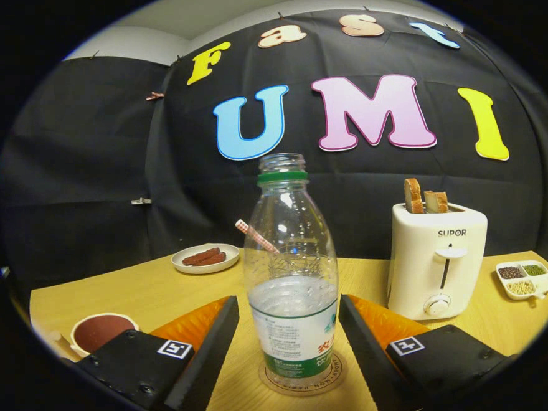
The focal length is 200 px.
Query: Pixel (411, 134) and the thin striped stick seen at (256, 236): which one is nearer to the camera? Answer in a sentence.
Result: Of the thin striped stick seen at (256, 236) and pixel (411, 134), the one nearer the lens is the thin striped stick seen at (256, 236).
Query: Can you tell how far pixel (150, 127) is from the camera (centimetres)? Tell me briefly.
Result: The z-distance from the camera to pixel (150, 127) is 98.8 centimetres.
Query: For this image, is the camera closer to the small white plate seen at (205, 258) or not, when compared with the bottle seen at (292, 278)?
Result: nope
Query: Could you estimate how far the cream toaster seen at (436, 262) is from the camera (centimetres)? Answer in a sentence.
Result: Looking through the camera, the cream toaster seen at (436, 262) is about 16.6 centimetres away.
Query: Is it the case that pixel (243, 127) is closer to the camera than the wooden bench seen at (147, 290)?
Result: nope
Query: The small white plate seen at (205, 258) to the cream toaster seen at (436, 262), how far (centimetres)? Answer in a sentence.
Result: The vector from the small white plate seen at (205, 258) to the cream toaster seen at (436, 262) has a length of 50.4 centimetres.
